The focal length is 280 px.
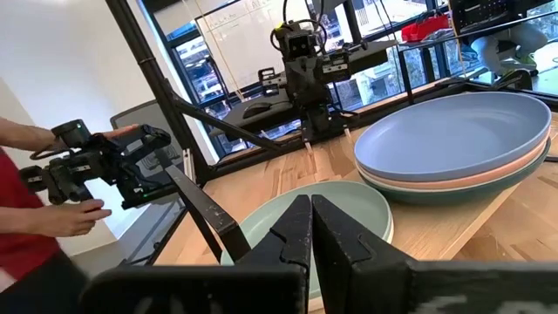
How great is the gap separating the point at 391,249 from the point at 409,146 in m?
0.342

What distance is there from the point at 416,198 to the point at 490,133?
0.130 m

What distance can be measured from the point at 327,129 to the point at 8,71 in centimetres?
271.6

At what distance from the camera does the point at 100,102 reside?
9.170 ft

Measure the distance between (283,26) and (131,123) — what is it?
6.838 feet

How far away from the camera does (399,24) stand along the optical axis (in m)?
3.169

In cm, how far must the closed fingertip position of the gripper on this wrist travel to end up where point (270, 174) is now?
56.6

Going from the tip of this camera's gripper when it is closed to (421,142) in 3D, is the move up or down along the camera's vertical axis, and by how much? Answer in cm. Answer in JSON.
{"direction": "up", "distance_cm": 3.8}

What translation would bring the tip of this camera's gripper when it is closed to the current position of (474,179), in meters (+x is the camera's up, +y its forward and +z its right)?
(-0.001, 0.139, 0.157)

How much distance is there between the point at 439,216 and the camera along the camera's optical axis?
11.16 inches

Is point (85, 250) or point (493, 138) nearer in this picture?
point (493, 138)

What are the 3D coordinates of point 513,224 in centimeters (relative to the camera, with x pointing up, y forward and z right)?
(-7.1, 29.7, 24.2)

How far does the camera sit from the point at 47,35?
2.458 meters

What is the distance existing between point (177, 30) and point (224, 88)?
896 millimetres

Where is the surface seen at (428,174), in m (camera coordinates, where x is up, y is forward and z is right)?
(-0.015, 0.257, 0.131)

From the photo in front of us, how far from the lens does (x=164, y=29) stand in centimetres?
339.5

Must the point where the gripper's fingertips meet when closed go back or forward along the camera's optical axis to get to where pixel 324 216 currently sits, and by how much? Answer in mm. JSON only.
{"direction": "back", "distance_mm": 25}

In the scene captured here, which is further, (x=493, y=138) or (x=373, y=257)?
(x=493, y=138)

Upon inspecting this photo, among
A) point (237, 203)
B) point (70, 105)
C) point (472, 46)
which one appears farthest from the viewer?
point (472, 46)

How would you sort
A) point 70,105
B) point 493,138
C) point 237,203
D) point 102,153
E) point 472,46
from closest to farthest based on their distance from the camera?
point 493,138, point 237,203, point 102,153, point 70,105, point 472,46

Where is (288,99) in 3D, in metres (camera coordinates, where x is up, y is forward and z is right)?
(0.229, 1.128, 0.014)

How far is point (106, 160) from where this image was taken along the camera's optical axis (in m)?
0.779

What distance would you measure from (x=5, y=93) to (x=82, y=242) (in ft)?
4.961

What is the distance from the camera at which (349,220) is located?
0.081 m

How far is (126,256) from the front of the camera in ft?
7.939

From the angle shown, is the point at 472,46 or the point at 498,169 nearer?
the point at 498,169

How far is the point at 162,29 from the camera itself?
3398 mm
